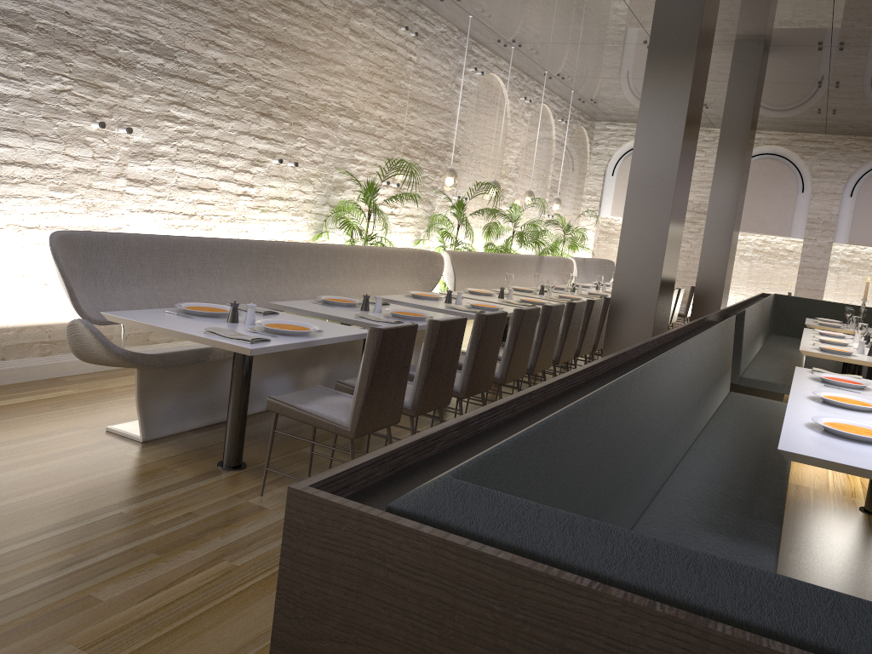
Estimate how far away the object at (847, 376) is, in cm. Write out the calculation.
Endpoints: (811, 369), (861, 378)
Physical span: about 31.8 cm
Span in pixels = sqrt((861 - 811)^2 + (378 - 369)^2) = 51 px
Focal length: about 750 px
Distance from the camera = focal length * physical span / span in pixels = 750 * 31.8 / 51 = 467.6 cm
